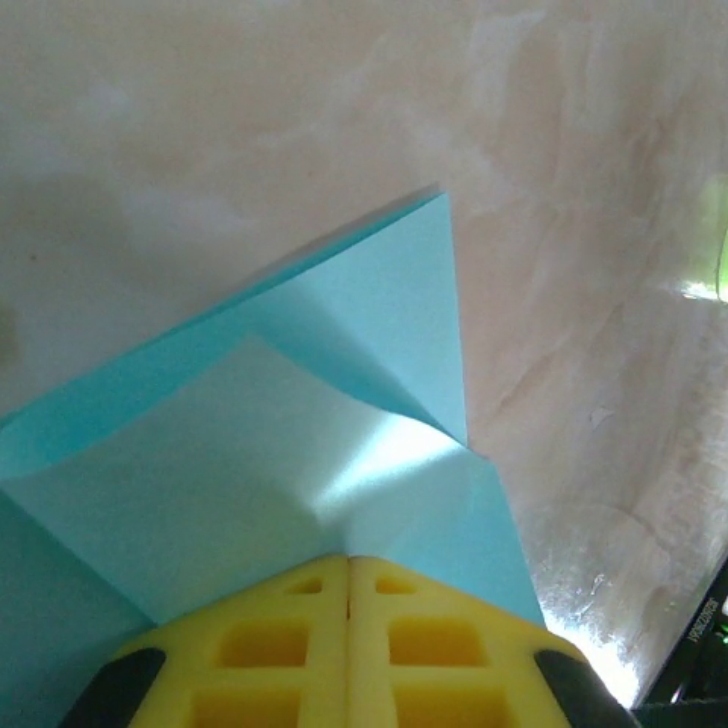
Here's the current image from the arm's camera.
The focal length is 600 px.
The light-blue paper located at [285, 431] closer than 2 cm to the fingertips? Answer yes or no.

no

